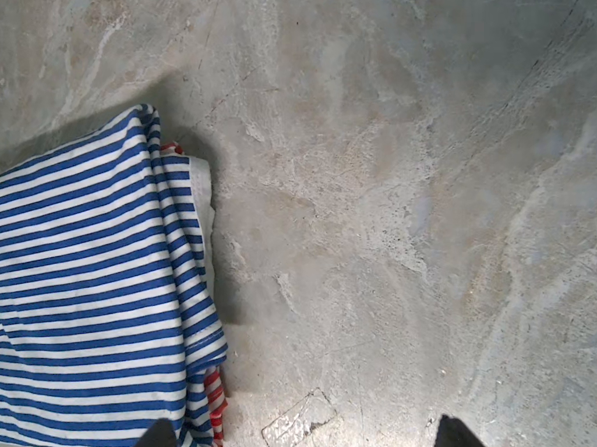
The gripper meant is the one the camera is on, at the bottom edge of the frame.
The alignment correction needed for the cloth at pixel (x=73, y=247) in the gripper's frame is 151 mm to the left and 48 mm down.
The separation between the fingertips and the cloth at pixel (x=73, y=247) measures 229 mm.
